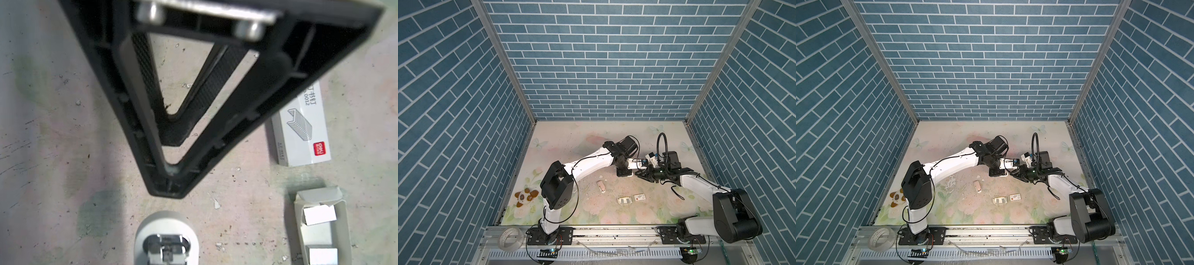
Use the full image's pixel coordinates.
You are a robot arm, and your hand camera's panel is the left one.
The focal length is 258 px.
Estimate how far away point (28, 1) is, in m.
0.214
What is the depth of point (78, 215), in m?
0.215
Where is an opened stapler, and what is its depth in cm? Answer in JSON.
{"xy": [167, 248], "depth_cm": 8.6}
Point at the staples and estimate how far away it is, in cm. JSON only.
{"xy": [322, 256], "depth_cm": 19.4}
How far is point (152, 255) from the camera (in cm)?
8.5
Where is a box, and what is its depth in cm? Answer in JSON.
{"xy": [302, 131], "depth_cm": 18.1}
